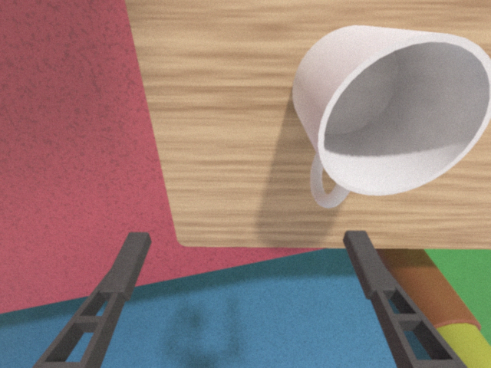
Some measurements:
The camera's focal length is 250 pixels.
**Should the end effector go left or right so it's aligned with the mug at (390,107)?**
For the mug at (390,107), it's right.

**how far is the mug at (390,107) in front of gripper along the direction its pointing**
Something like 11.8 centimeters.

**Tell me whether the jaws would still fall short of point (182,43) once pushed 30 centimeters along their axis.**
no

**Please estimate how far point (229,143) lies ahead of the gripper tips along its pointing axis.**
About 12.8 centimeters, forward only.

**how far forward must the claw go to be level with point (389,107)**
Looks like 11.9 centimeters.

